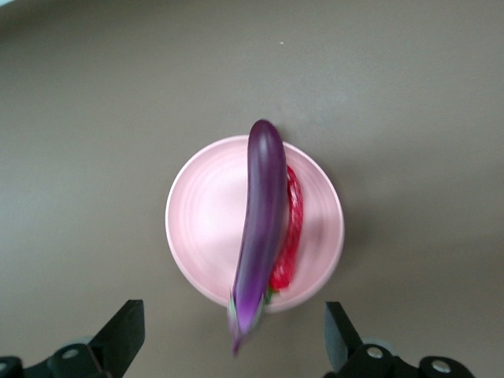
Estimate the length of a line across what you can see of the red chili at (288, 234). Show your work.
True size ≈ 12.5 cm
Edge pixels: (280, 289), (297, 179)
Size in the image = √((297 - 280)² + (289 - 179)²) = 111 px
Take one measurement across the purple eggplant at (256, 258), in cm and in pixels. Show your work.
True size ≈ 21.5 cm
Edge pixels: (247, 334), (273, 126)
Size in the image = √((273 - 247)² + (334 - 126)²) = 210 px
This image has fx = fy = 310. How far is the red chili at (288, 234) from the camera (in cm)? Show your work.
Depth = focal length · true size / size in the image = 310 · 12.5 / 111 = 34.9 cm
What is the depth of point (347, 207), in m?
0.336
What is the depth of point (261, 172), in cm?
27.5
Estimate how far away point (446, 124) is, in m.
0.306
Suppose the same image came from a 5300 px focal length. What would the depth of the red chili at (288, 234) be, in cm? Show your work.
Depth = focal length · true size / size in the image = 5300 · 12.5 / 111 = 596.8 cm
